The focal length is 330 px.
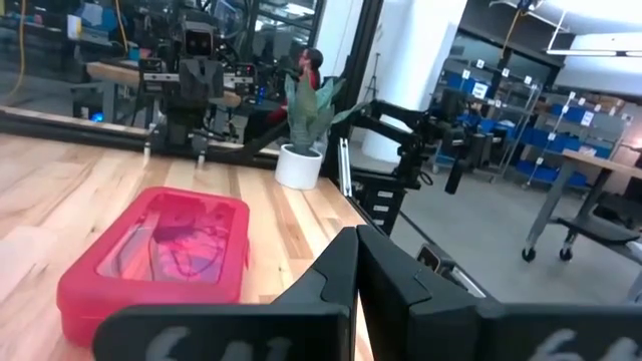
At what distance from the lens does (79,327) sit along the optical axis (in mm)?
241

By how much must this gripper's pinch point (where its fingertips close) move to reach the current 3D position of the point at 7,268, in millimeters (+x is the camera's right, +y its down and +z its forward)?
(-311, 61, 197)

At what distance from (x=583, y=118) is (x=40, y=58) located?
6694 mm

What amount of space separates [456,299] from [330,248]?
0.036 meters

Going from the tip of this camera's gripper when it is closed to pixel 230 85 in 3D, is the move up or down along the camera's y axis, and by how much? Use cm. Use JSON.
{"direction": "up", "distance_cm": 19.2}

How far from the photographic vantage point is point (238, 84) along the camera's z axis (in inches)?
22.67

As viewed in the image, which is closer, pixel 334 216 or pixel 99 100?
pixel 334 216

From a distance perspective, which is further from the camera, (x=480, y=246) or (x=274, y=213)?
(x=480, y=246)

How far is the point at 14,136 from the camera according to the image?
0.587 metres

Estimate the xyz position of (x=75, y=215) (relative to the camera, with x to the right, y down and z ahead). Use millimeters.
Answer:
(-318, 40, 412)

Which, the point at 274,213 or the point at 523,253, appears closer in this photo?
the point at 274,213

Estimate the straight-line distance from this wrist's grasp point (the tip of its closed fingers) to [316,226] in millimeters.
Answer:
448

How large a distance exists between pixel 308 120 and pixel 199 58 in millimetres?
231

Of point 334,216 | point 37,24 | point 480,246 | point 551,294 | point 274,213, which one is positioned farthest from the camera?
point 37,24

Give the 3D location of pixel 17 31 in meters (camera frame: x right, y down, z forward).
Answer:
(-3.016, -1.497, 3.174)

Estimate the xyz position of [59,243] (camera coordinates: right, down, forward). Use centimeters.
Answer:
(-29.3, 6.6, 35.6)

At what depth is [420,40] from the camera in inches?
142.02

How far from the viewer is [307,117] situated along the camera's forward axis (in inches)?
26.06

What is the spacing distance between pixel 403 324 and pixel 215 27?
610mm

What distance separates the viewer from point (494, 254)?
2601mm

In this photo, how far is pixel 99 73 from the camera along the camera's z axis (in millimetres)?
1622

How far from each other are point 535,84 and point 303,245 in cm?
553.8

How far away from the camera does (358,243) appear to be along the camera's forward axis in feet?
0.298

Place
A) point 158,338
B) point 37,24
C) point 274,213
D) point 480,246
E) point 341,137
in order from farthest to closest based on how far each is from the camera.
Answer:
point 37,24 > point 480,246 > point 341,137 > point 274,213 > point 158,338

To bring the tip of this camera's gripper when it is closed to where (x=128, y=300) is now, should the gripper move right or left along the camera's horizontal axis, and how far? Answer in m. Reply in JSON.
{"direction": "left", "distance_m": 0.153}

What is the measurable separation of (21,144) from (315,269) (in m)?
0.726

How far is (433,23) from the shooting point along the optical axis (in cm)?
357.2
